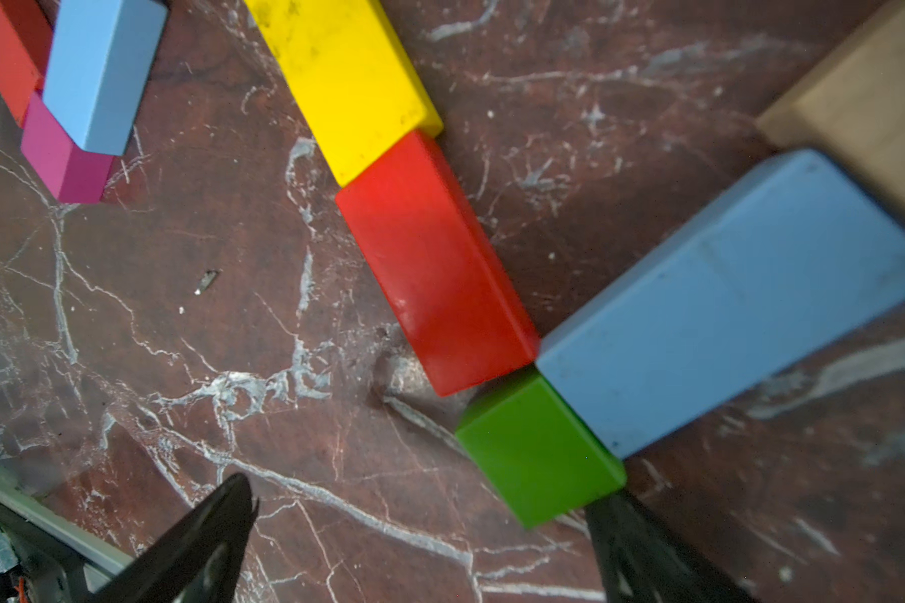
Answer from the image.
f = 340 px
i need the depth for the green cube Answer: 8.6 centimetres
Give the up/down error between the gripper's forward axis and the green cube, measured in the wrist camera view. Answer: up by 1.7 centimetres
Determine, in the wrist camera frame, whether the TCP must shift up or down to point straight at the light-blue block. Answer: up
